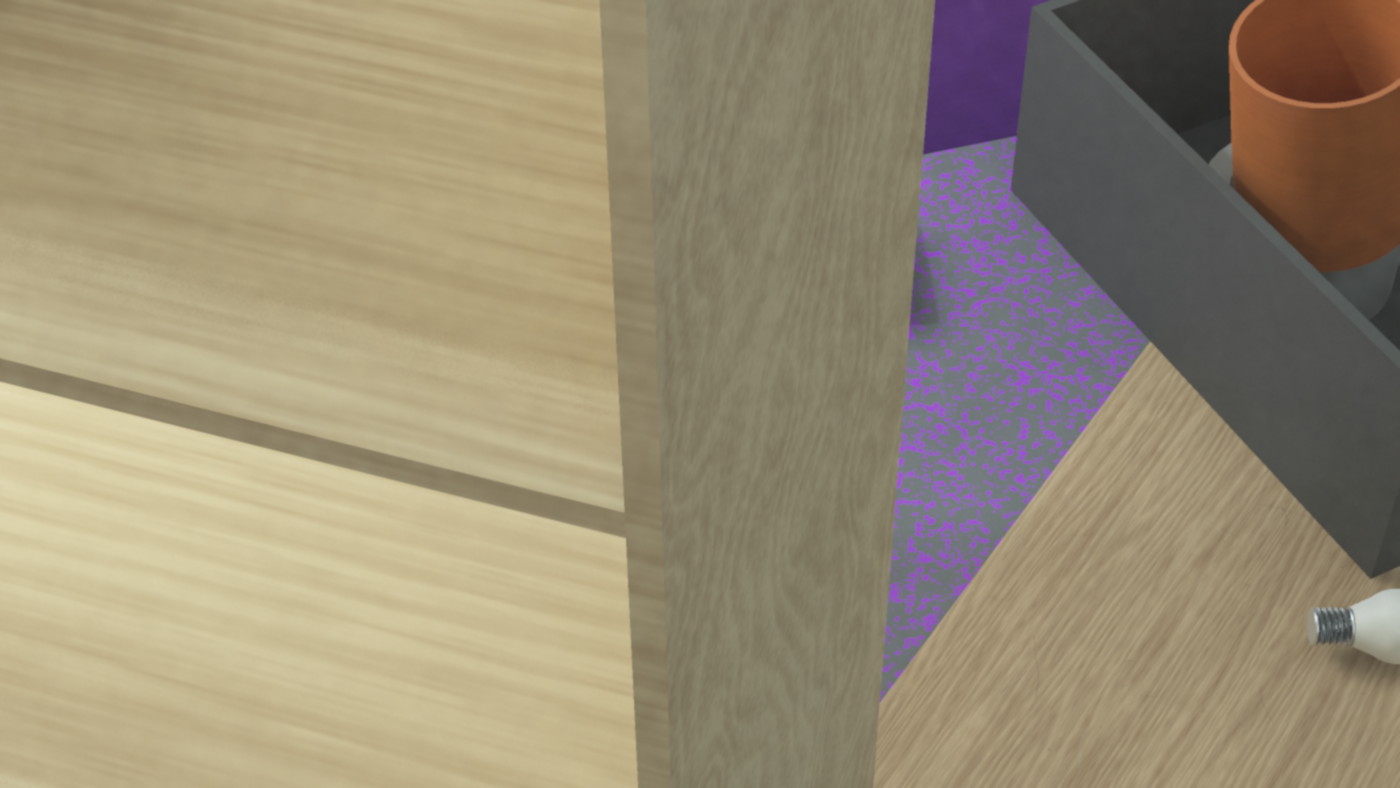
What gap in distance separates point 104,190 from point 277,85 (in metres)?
0.052

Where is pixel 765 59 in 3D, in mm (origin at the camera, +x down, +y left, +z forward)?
(-67, -13, 465)

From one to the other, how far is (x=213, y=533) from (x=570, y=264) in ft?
0.956

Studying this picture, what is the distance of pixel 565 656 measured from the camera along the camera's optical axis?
73.5 cm

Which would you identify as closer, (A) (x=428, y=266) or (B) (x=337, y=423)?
(B) (x=337, y=423)

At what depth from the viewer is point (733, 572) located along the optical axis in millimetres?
551

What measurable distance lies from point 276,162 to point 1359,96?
0.724 m

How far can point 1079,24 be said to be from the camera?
1.170 m

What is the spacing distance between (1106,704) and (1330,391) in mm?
172

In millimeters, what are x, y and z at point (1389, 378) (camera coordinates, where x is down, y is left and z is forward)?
(-7, -292, 990)

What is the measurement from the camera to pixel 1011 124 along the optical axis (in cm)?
150.9

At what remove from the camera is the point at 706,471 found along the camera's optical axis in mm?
498

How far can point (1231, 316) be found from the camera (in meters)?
1.086

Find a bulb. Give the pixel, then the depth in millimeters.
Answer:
(1361, 626), 1008 millimeters

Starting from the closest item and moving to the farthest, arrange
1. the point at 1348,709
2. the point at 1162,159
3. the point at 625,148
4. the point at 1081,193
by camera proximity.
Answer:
1. the point at 625,148
2. the point at 1348,709
3. the point at 1162,159
4. the point at 1081,193

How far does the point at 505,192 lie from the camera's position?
0.539 m

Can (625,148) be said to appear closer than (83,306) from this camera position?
Yes

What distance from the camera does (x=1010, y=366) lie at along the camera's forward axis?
115.5 cm
